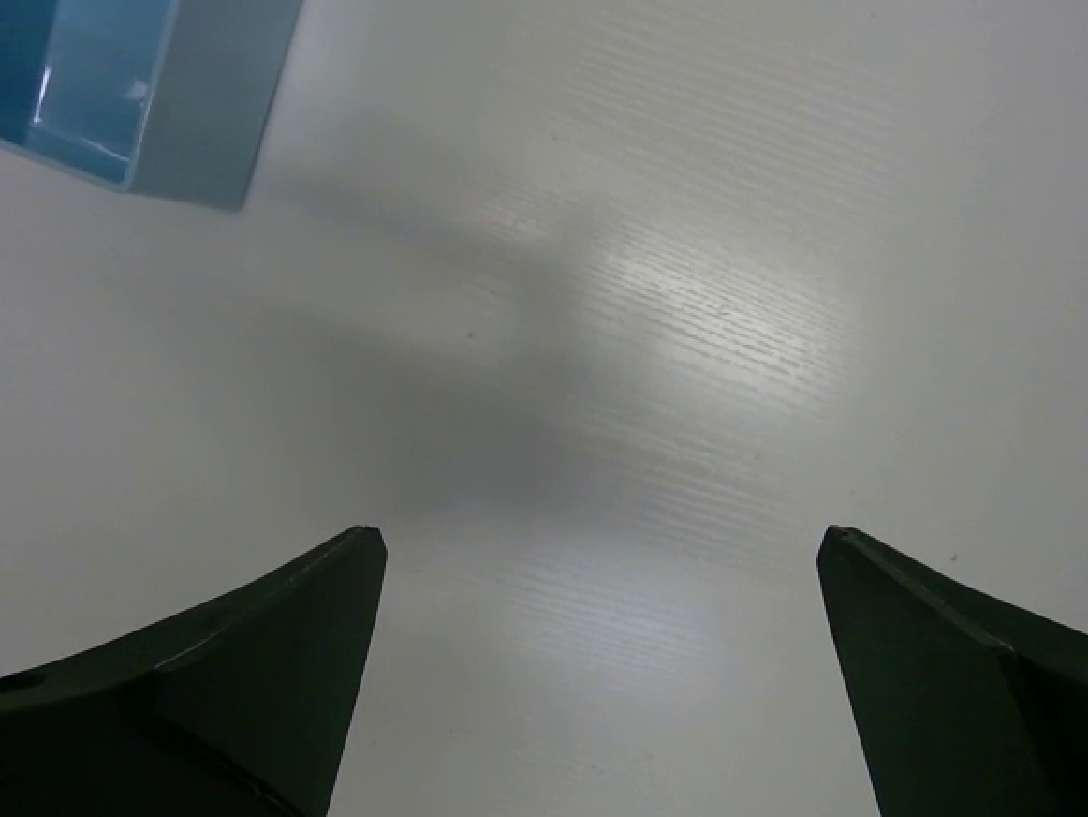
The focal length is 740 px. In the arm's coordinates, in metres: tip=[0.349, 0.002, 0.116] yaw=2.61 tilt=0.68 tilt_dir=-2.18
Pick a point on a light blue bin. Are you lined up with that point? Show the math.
Light blue bin: pixel (193, 42)
Going straight down, the gripper lands at: (580, 431)
Gap right in the image ≈ -0.100 m
Gap up in the image ≈ 0.114 m
Image right, in the arm's axes = (cos(yaw), sin(yaw)) = (cos(2.61), sin(2.61)) = (-0.862, 0.507)
Image up, in the arm's axes = (-sin(yaw), cos(yaw)) = (-0.507, -0.862)
Move = gap right × image right + gap up × image up = -0.100 × (-0.862, 0.507) + 0.114 × (-0.507, -0.862) = (0.028, -0.149) m
Goal = tip + move = (0.349, 0.002) + (0.028, -0.149) = (0.377, -0.147) m
Length of the move = √(0.028² + (-0.149)²) = 0.152 m
Lined up (within 0.02 m)? 0.152 ≥ 0.02, so no
